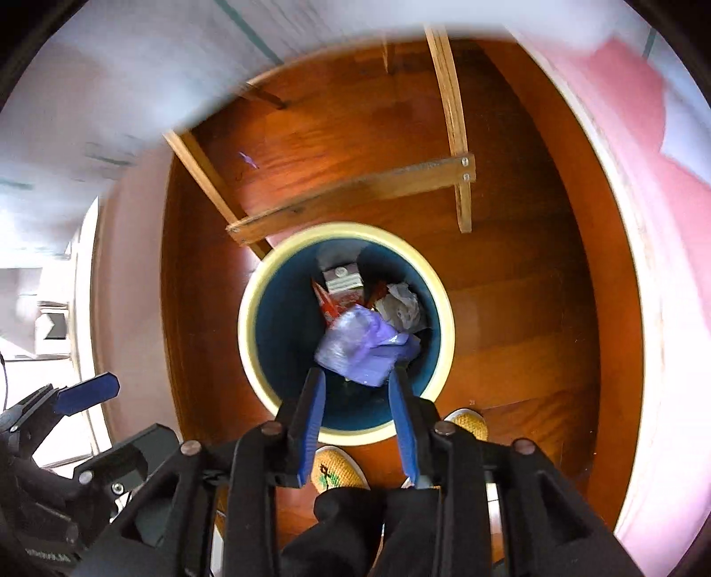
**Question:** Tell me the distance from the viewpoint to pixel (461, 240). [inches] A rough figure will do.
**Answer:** About 19 in.

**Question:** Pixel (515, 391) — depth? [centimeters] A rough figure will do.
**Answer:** About 44 cm.

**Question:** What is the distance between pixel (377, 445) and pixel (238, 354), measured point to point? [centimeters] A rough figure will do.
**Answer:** About 39 cm.

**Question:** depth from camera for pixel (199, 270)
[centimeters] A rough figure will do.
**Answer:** About 65 cm.

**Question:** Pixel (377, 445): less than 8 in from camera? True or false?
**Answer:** False.

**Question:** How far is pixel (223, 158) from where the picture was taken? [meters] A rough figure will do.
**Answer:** About 0.66 m.

